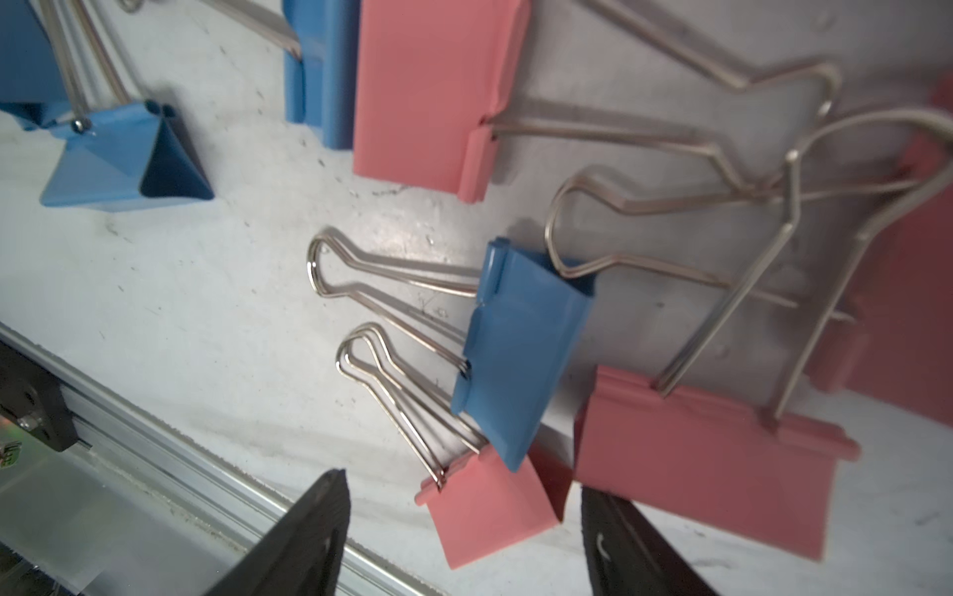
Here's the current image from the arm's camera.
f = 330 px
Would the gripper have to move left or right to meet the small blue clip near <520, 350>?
Right
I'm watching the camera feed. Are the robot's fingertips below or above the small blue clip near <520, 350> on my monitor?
Below
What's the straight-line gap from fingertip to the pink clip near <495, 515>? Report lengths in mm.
17 millimetres
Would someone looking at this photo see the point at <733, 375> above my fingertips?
Yes
